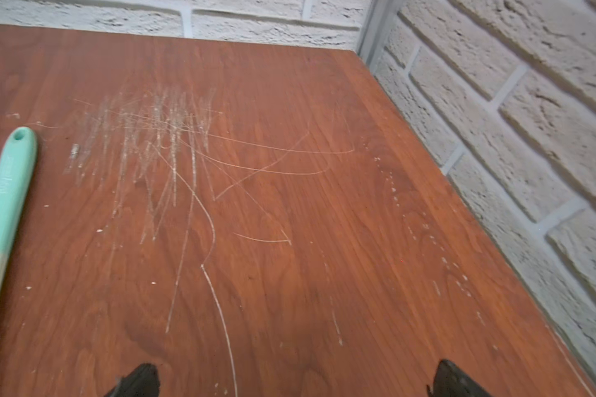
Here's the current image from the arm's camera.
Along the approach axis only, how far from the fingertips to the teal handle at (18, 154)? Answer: 12.7 centimeters
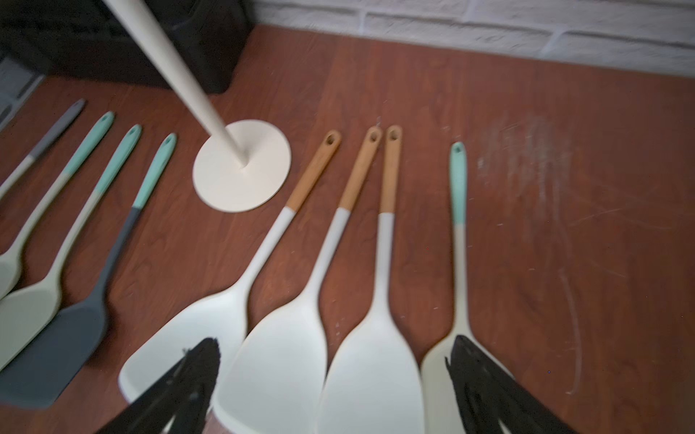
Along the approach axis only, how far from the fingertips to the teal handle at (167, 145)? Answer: 29.3 centimeters
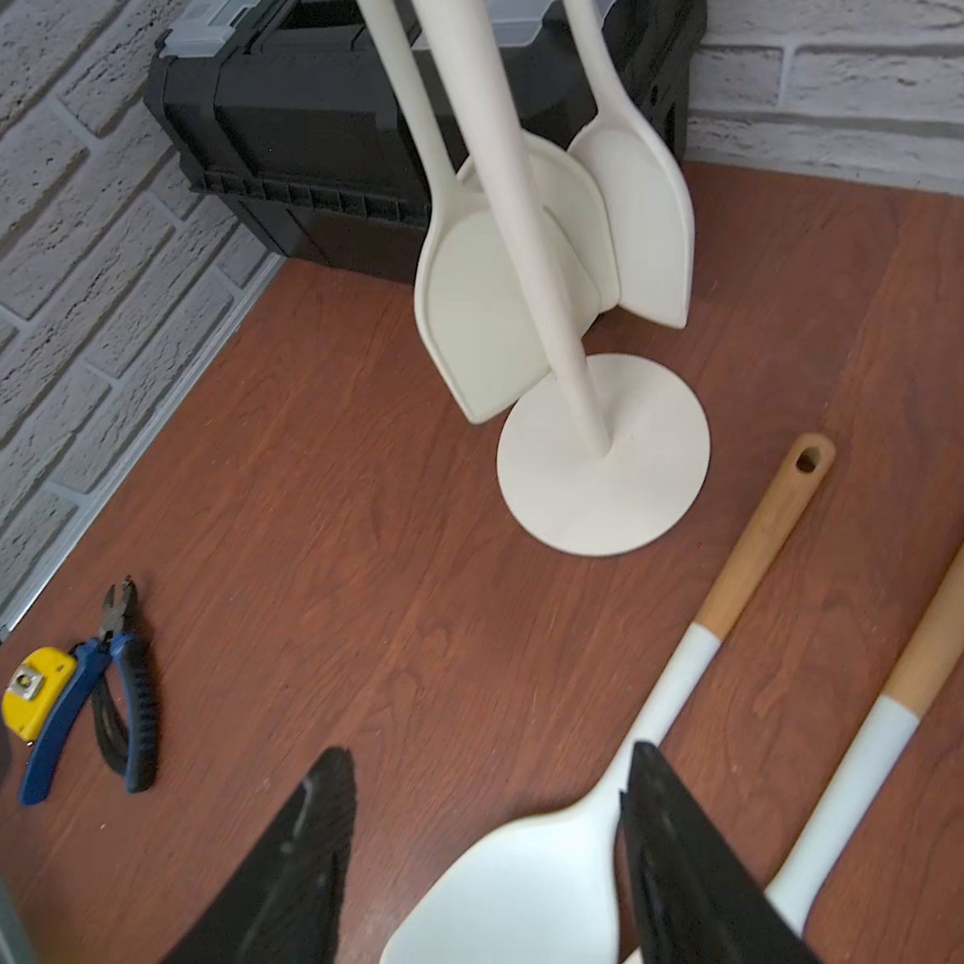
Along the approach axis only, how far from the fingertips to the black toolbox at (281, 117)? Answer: 38.3 centimeters
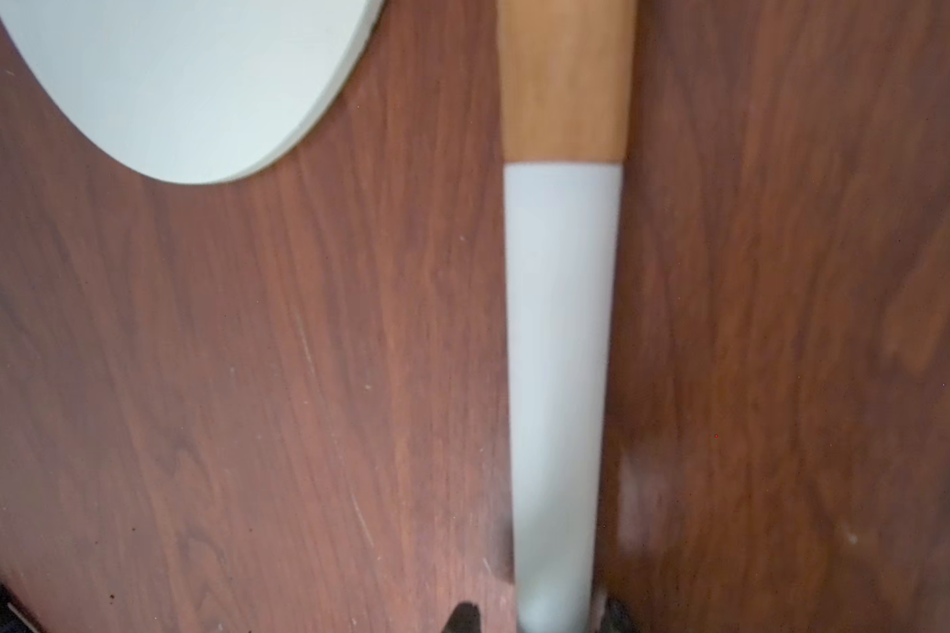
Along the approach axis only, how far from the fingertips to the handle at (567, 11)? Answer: 0.6 centimeters
